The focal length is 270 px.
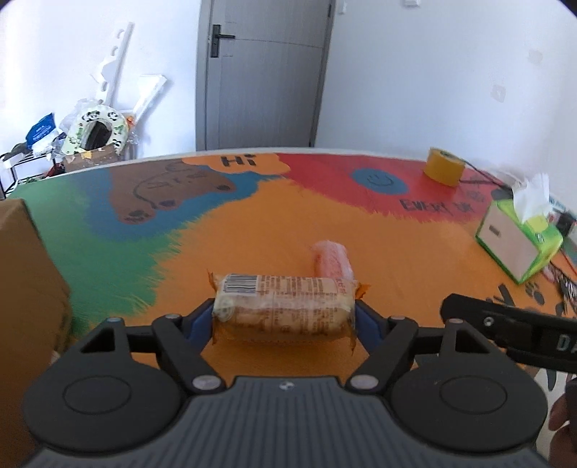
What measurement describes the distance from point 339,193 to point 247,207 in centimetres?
12.2

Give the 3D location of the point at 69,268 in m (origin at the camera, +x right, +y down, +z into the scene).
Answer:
(-0.197, 0.025, 0.185)

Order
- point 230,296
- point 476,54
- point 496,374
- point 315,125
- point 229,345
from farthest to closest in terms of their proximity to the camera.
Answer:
point 315,125 > point 476,54 > point 229,345 > point 230,296 > point 496,374

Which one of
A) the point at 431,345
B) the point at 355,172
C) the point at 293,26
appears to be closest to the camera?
the point at 431,345

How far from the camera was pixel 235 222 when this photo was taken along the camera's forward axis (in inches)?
10.35

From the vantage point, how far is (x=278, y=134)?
180.2cm

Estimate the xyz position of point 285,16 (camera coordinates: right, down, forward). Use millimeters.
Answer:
(-7, -1421, 1260)

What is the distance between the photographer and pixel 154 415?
44 millimetres

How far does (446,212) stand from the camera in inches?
13.35

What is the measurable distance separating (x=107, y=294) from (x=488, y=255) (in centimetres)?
40.4

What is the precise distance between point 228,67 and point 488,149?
148.1 centimetres

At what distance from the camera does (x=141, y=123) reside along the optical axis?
141.2 cm

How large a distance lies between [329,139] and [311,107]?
0.31m

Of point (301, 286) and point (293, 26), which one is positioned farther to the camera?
point (293, 26)

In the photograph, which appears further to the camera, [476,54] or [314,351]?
[476,54]

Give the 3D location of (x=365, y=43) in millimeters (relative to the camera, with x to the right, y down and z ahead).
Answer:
(420, -1047, 1096)

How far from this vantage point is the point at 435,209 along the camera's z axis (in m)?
0.34

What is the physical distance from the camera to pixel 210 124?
1602 mm

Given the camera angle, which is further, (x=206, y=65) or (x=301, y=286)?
(x=206, y=65)

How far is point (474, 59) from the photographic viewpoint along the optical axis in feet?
1.88

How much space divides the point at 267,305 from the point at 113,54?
1.78 meters

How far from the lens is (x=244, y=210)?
282 mm

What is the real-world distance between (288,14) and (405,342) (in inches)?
74.13
